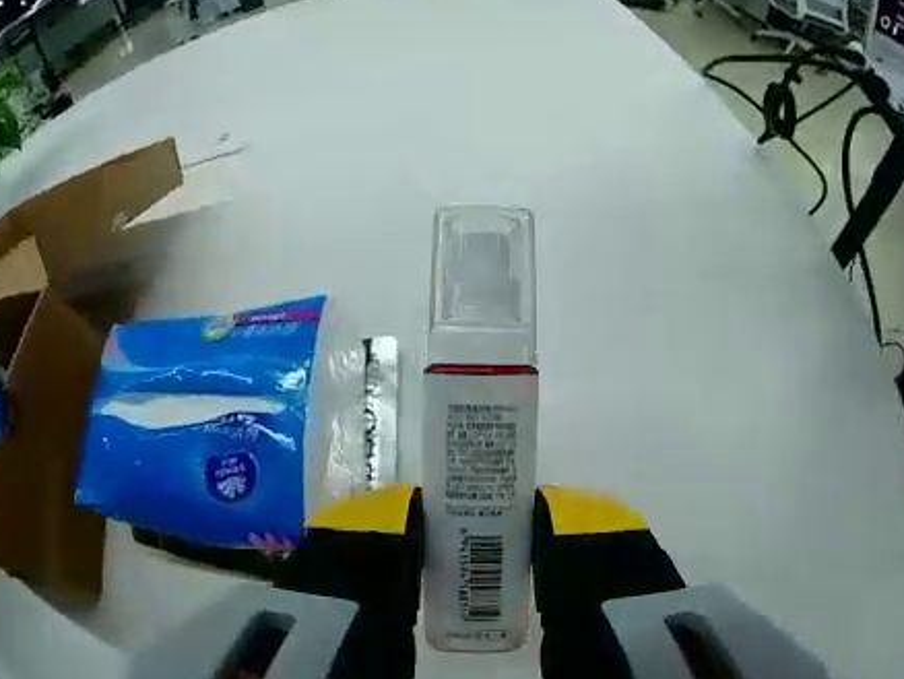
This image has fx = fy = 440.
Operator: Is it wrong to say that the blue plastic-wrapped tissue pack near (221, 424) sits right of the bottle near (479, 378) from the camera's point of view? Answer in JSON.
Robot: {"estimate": "yes"}
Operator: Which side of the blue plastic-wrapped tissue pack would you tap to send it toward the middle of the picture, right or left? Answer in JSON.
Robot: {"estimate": "left"}
